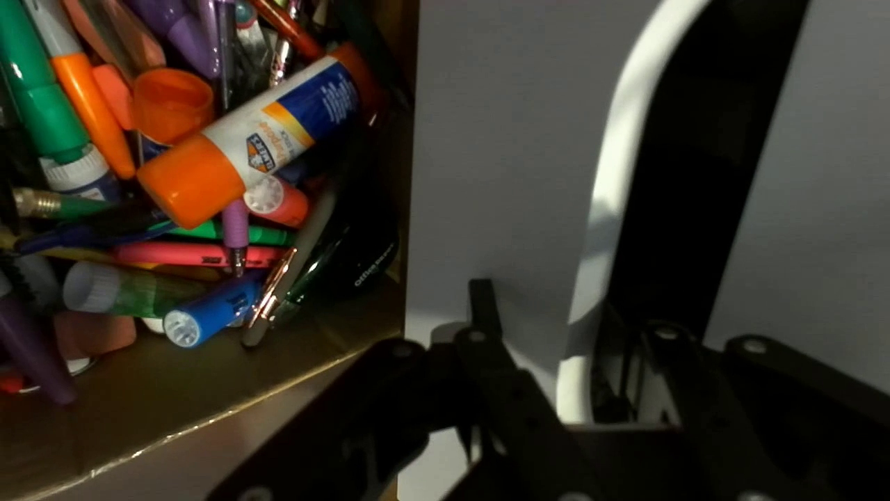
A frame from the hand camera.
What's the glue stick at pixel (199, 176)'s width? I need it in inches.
Maybe 1.0 in.

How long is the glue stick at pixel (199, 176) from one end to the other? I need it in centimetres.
I'd guess 9.7 cm.

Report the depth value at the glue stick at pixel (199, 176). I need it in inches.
Around 7.1 in.

